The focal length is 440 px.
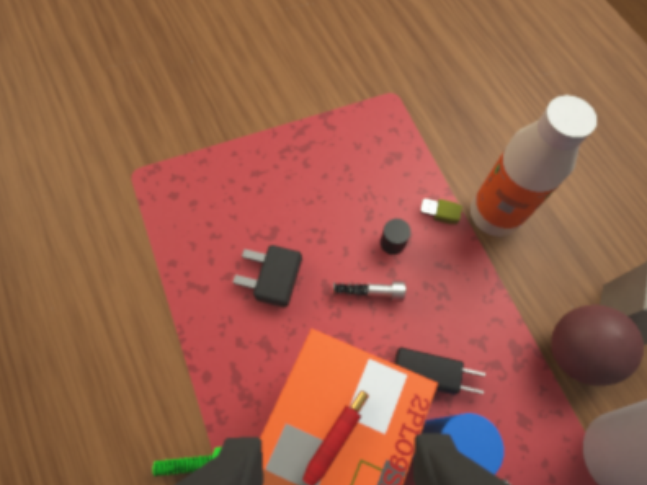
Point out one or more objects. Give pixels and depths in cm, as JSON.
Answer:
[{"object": "plug", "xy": [334, 441], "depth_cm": 20.7}, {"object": "box", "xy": [366, 451], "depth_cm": 21.4}, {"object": "cylinder", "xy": [471, 438], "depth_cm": 21.8}, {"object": "bolt", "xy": [182, 464], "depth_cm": 28.0}]

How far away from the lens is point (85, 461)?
0.962 ft

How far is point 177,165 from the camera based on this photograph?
389mm

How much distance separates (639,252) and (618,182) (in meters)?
0.07

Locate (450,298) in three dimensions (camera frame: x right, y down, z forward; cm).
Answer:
(10.0, 4.5, 34.1)

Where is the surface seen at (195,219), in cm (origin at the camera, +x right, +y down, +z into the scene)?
(-10.3, -1.6, 36.8)

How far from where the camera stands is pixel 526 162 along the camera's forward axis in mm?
288

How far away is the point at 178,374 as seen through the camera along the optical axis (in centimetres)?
31.7

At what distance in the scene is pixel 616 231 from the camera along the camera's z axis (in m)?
0.37

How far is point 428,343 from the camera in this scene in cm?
32.5

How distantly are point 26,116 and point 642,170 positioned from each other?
549mm

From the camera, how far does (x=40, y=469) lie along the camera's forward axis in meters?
0.29

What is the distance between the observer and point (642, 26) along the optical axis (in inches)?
68.50
